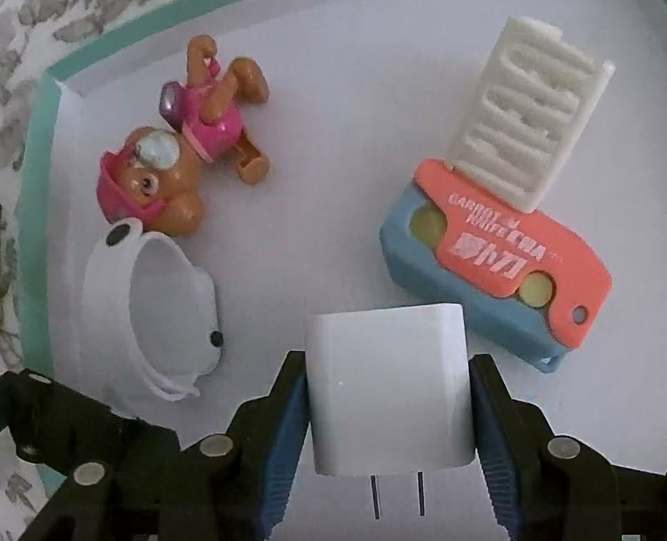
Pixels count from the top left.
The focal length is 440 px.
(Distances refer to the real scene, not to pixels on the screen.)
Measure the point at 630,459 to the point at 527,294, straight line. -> Approximately 3.1 inches.
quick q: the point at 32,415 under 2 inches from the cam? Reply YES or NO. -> NO
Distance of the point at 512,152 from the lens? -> The camera is 4.4 inches from the point at 512,152.
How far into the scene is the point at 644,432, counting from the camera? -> The depth is 4.8 inches.
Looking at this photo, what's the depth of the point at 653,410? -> About 4.8 inches.
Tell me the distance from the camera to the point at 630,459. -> That's 4.8 inches.
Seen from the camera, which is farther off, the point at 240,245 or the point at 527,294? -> My answer is the point at 240,245.
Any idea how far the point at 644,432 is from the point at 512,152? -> About 4.4 inches apart.
